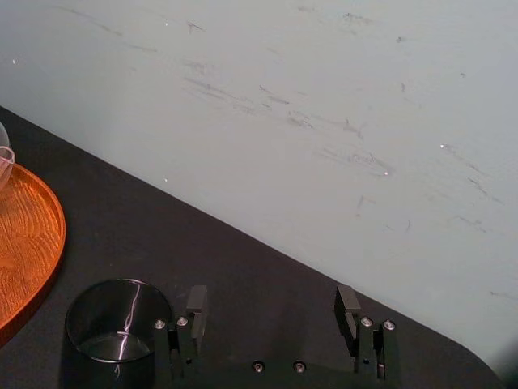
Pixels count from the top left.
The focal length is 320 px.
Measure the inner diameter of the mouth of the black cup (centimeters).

6.3 centimeters

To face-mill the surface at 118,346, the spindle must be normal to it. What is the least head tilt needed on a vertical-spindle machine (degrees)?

8°

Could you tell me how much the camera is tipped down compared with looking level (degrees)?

25°

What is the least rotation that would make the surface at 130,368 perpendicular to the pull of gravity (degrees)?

90°

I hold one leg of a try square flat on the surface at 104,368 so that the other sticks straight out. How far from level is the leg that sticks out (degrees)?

1°

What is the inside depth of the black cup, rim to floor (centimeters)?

5.6 centimeters

